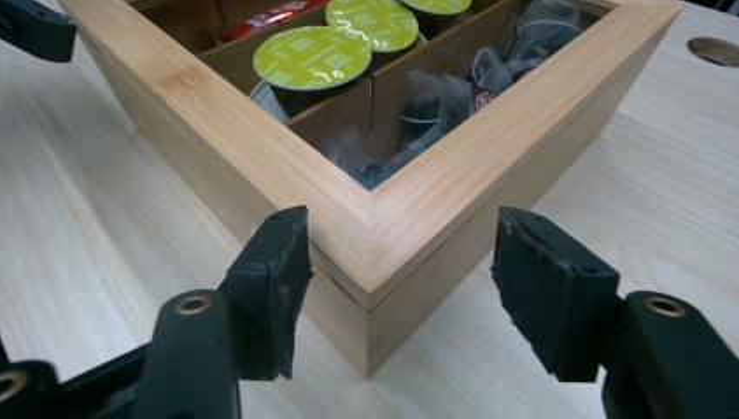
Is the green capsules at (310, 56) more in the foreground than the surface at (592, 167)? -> yep
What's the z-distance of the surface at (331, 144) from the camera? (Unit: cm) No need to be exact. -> It's 18 cm away.
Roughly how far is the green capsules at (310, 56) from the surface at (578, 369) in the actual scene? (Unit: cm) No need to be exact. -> Around 15 cm, point to point.
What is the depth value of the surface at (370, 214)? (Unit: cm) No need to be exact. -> 11 cm, roughly.
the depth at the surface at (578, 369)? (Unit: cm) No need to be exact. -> I'd estimate 7 cm.
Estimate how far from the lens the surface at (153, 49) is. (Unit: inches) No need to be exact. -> The depth is 6 in.
